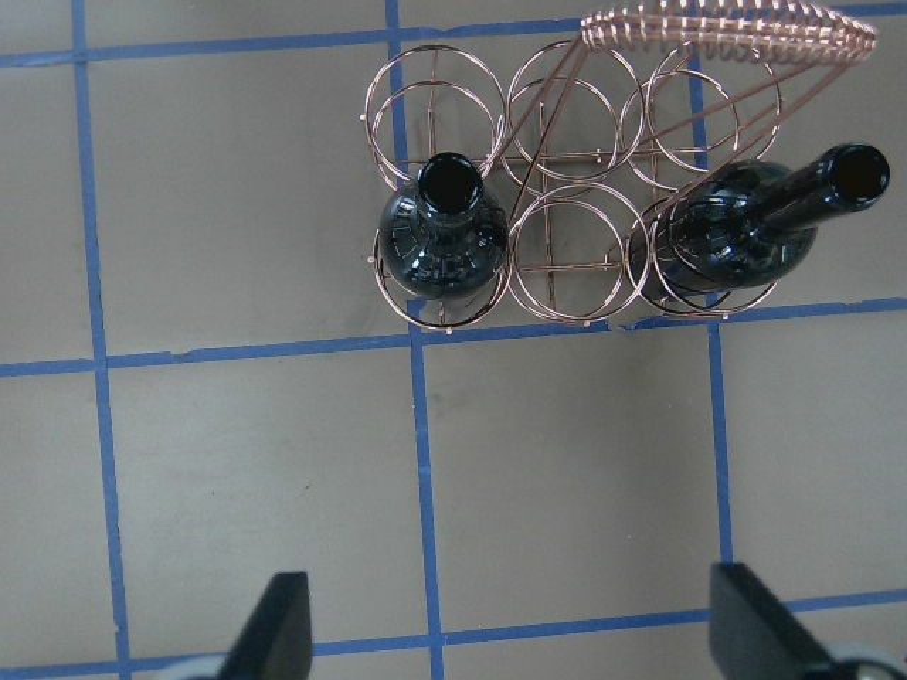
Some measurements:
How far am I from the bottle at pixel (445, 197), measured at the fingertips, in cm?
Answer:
About 15.3 centimetres.
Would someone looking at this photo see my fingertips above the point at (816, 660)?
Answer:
Yes.
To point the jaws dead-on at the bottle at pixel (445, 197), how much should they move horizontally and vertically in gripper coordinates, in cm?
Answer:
Left: 1.7 centimetres, up: 10.6 centimetres.
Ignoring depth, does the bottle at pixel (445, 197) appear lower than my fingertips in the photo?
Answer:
No.
